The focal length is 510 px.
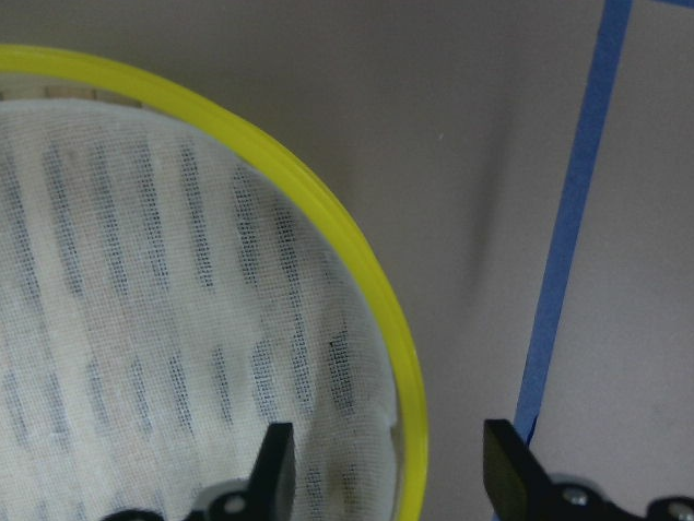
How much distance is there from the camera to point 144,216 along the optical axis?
0.162m

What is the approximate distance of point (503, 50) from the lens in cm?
17.8

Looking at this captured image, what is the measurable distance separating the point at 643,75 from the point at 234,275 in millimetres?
163

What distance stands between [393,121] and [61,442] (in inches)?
6.35

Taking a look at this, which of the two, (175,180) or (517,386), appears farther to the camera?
(517,386)

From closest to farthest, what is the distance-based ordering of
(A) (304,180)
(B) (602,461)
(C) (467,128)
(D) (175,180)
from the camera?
(A) (304,180)
(D) (175,180)
(C) (467,128)
(B) (602,461)

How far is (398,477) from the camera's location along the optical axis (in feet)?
0.526

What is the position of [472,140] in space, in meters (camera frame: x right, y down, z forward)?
(0.046, -0.044, 0.184)

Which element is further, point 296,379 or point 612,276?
point 612,276

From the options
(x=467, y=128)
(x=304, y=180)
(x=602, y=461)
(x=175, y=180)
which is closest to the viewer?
(x=304, y=180)

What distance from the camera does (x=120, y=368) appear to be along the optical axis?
171 millimetres

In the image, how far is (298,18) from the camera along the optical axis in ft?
0.572

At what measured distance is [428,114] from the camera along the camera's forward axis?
0.595ft

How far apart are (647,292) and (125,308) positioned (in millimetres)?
193

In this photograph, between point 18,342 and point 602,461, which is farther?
point 602,461

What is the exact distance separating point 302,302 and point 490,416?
0.095 meters

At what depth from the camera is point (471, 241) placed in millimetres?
191

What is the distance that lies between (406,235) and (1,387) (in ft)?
0.488

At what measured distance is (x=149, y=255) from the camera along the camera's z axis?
164mm

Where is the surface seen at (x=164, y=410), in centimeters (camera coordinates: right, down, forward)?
(-6.2, 5.1, 17.4)

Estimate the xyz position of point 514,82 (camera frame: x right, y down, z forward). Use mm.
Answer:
(60, -64, 180)

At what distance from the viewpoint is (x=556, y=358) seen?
0.201 meters

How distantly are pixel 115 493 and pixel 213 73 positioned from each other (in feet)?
0.497
